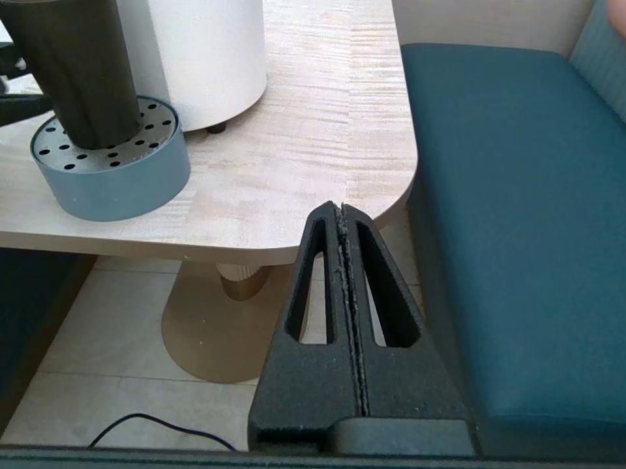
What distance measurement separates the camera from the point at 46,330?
102.5 cm

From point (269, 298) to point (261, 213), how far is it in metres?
0.864

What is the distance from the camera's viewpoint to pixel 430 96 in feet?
3.607

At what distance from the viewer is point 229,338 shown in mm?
1100

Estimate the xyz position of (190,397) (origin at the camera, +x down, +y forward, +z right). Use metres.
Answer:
(0.389, 0.990, -0.294)

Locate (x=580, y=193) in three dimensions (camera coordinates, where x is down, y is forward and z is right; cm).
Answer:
(-8.1, 84.3, 52.9)

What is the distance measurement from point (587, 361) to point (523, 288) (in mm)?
134

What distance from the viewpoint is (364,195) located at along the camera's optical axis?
36.4 cm

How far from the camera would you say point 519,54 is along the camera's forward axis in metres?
1.282

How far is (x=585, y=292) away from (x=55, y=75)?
0.756 m

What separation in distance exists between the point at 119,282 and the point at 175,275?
16.0 centimetres

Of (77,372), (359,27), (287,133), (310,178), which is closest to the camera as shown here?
(310,178)

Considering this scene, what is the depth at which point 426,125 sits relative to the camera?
1.017m

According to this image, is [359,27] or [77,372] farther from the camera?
[77,372]

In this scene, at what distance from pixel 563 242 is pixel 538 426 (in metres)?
0.339

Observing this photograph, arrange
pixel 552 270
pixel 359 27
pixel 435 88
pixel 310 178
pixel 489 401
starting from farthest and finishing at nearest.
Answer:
1. pixel 435 88
2. pixel 552 270
3. pixel 359 27
4. pixel 489 401
5. pixel 310 178

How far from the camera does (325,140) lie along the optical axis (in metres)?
0.424

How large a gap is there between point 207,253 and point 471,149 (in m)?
0.778

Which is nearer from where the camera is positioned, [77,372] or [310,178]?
[310,178]

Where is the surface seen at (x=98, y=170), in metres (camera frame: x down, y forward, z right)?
(-0.049, 0.310, -0.163)

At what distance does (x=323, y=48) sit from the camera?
1.910 ft

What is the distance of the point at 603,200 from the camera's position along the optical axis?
32.77 inches

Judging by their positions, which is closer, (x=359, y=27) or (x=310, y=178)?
(x=310, y=178)
